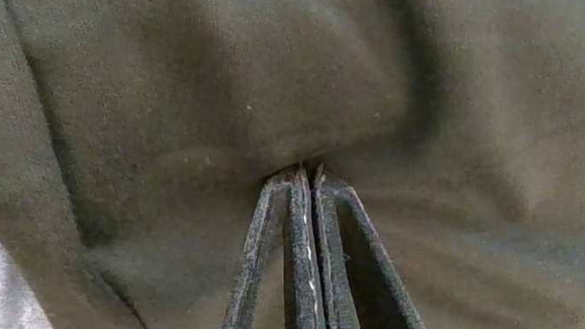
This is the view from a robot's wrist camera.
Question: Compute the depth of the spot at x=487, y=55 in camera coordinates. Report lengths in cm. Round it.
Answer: 12

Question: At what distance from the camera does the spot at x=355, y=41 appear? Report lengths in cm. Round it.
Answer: 11

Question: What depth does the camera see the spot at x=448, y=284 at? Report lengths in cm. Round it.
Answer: 15

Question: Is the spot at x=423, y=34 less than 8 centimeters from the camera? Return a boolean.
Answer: False

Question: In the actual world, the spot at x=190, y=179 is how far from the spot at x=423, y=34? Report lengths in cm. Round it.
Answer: 5

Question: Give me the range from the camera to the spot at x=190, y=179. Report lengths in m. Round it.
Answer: 0.11

